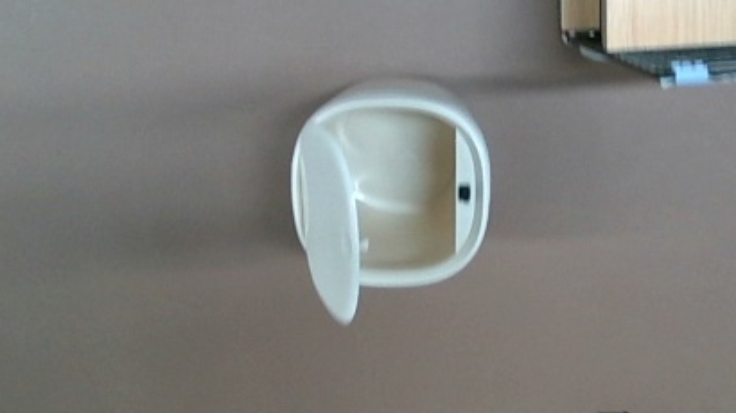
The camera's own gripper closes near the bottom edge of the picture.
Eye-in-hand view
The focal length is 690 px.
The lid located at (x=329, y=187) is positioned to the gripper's left.
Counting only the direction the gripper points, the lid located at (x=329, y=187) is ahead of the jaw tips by 305 mm.
